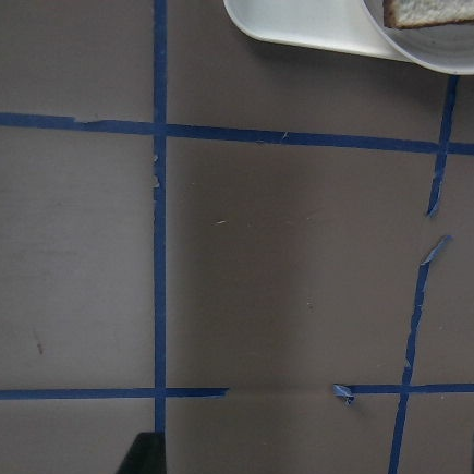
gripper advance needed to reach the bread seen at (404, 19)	0.24 metres
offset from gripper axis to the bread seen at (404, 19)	0.08 metres right and 0.21 metres up
